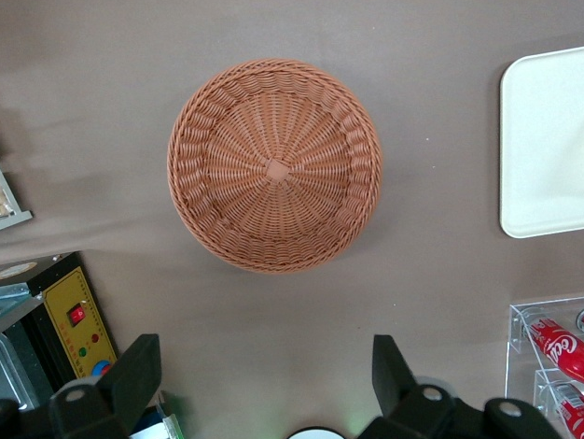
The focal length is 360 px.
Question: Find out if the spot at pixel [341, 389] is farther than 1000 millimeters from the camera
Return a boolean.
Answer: false

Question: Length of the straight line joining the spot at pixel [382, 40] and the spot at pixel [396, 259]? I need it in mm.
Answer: Best guess: 325 millimeters.

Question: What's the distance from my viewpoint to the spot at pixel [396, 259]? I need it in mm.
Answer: It's about 585 millimeters away.

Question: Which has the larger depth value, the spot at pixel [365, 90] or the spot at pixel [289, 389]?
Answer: The spot at pixel [289, 389] lies farther out.

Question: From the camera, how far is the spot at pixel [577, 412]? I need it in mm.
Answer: It's roughly 509 millimeters from the lens.

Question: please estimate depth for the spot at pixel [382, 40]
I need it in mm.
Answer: Roughly 495 millimeters.

